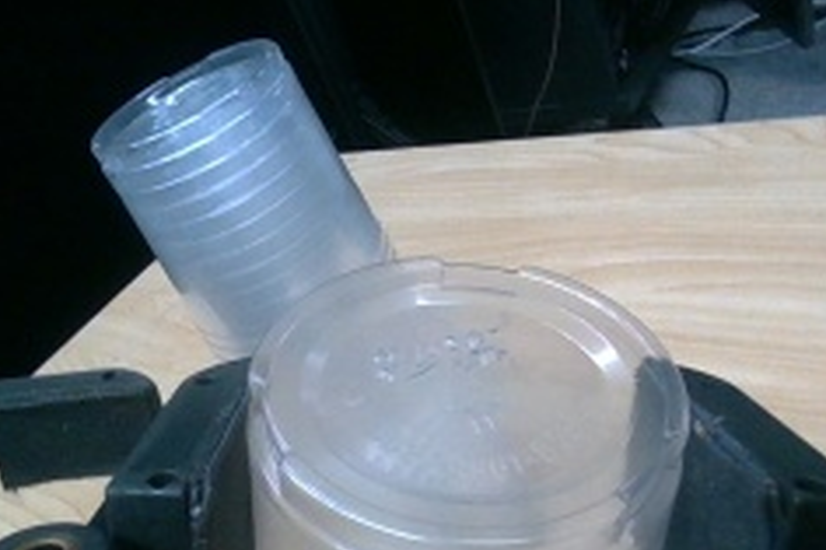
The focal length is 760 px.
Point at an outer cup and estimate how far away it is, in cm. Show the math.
Position in the image: (470, 425)
Edges: (255, 531), (661, 536)
Size in pixels = √((661 - 255)² + (536 - 531)²) = 406 px
Real size ≈ 4.5 cm
Distance from the camera = focal length × real size / size in pixels = 760 × 4.5 / 406 = 8.4 cm
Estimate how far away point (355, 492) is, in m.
0.077
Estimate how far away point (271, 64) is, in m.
0.167
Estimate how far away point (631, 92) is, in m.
1.601
